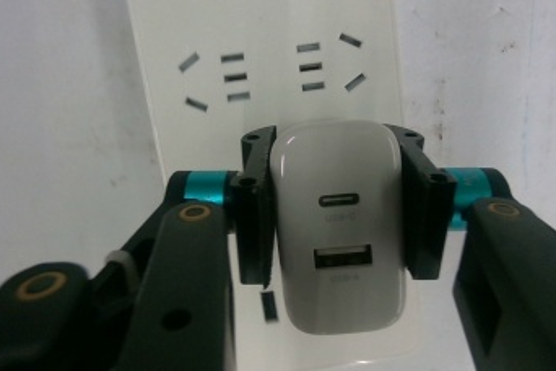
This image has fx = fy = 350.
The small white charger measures 3 centimeters across.
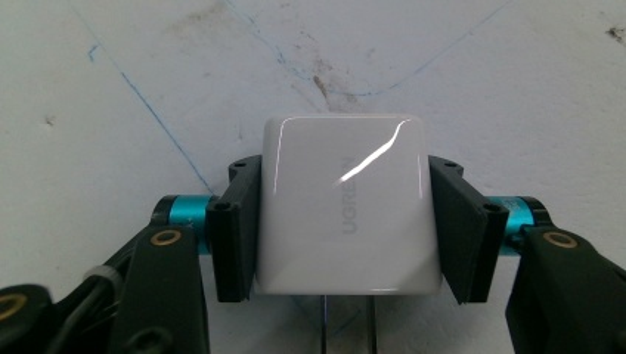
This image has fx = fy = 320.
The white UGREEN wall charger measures 4 centimeters across.
